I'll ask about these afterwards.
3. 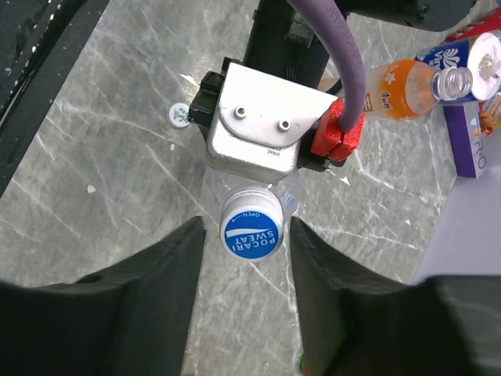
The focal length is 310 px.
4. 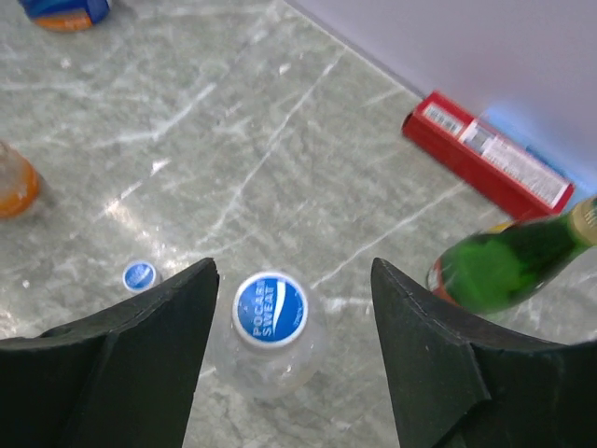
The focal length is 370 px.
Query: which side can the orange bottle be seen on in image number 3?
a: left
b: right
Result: b
